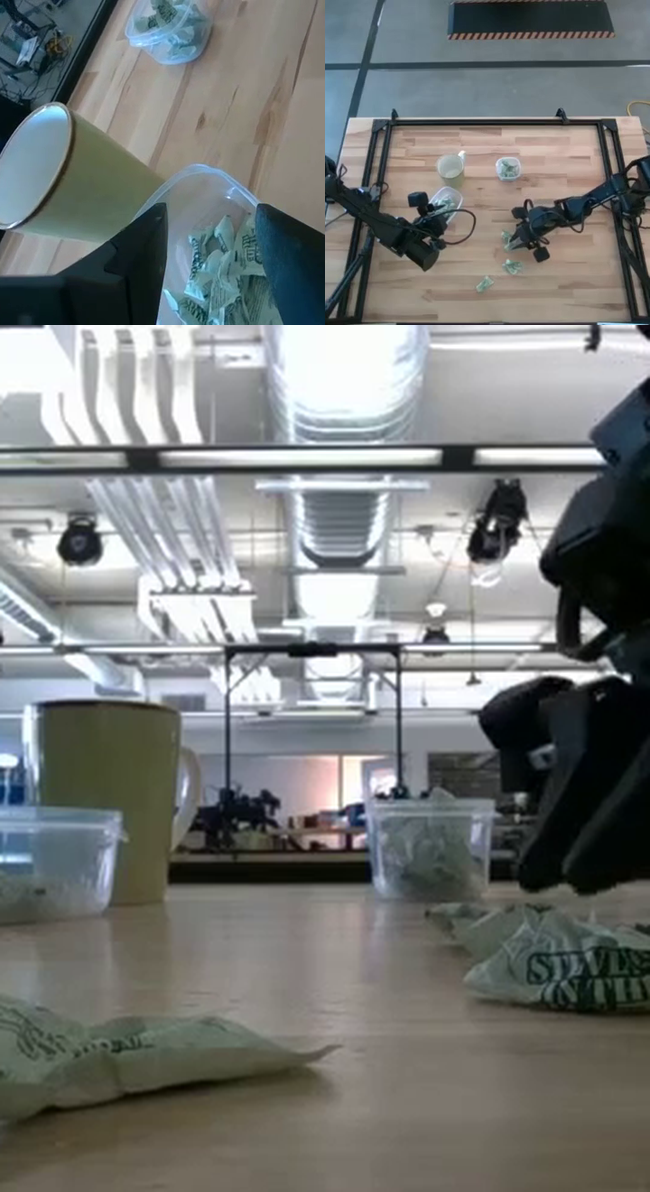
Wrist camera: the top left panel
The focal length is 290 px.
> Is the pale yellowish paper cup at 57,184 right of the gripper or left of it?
left
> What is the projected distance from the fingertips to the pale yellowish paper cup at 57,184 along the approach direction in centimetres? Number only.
6.3
